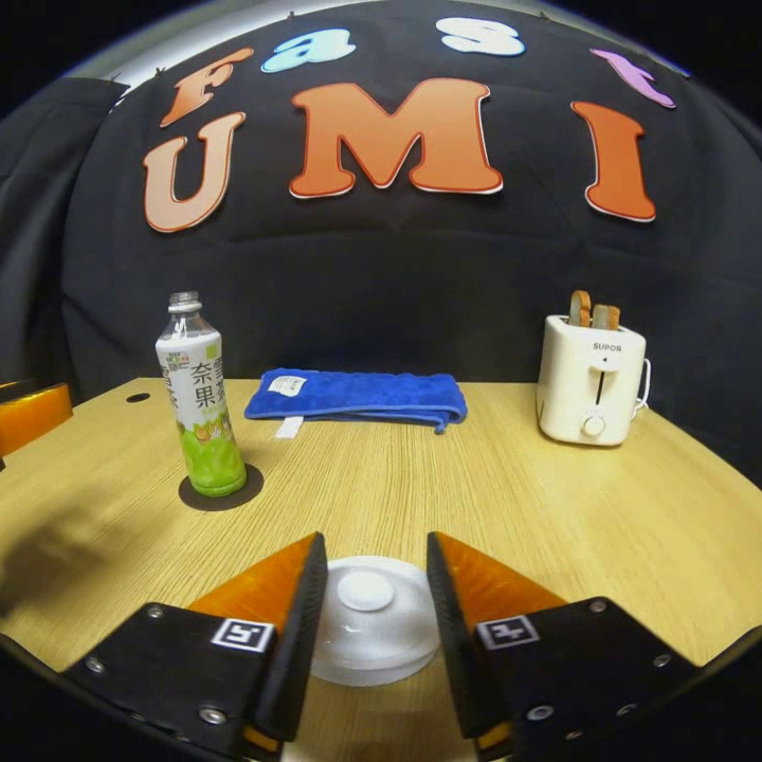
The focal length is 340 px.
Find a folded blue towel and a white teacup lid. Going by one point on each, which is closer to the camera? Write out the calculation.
Folded blue towel: at (357, 394), depth ≈ 52.9 cm
White teacup lid: at (368, 624), depth ≈ 10.2 cm
Comparison: 10.2 < 52.9
Answer: white teacup lid
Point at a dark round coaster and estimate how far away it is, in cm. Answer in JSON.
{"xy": [249, 488], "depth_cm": 31.6}
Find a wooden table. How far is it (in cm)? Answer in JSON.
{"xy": [495, 496], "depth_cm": 29.5}
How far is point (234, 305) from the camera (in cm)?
63.9
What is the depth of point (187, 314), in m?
0.24
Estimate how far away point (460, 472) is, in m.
0.35
